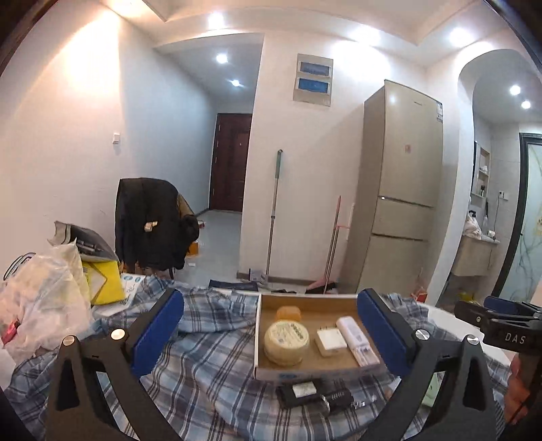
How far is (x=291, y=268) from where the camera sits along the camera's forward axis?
1863 millimetres

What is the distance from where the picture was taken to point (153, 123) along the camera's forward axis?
1.946 m

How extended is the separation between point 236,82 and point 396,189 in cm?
306.6

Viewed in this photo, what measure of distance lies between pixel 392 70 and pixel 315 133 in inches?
43.14

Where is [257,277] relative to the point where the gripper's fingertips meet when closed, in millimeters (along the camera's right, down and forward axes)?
(-120, 405, 1737)

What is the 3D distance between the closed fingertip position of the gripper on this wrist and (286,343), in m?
0.200

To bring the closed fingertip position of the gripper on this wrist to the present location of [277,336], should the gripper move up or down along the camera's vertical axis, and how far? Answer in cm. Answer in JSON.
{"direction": "down", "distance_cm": 12.8}

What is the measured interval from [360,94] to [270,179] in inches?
44.42

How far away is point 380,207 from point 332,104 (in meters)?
0.958

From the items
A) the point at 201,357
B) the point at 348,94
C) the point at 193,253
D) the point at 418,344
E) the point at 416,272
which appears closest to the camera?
the point at 418,344

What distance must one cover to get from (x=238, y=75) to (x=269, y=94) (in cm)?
161.4

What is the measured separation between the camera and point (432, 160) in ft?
3.467

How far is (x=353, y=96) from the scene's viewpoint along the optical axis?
1424 mm

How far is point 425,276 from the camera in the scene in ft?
4.715

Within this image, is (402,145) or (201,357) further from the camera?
(402,145)

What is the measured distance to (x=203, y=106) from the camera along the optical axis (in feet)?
10.496

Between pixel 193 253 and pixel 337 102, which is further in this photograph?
pixel 193 253

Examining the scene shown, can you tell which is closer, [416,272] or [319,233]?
[416,272]

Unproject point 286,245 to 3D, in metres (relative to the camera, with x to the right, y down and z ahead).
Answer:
(0.136, 0.145, 1.807)

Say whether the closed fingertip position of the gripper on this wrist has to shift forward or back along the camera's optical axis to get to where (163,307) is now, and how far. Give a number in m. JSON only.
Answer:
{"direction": "back", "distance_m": 0.049}

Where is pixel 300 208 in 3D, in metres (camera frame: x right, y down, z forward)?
(0.245, -0.171, 1.716)

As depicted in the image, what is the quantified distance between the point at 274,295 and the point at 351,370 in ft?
0.703

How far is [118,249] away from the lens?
125.7 cm

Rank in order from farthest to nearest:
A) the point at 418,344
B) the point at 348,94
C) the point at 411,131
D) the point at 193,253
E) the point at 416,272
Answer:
the point at 193,253 > the point at 348,94 > the point at 416,272 > the point at 411,131 > the point at 418,344

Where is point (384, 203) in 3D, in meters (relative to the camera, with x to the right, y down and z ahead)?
(0.733, -0.167, 1.187)

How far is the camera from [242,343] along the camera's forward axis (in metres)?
0.324

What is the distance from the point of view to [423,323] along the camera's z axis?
31.3cm
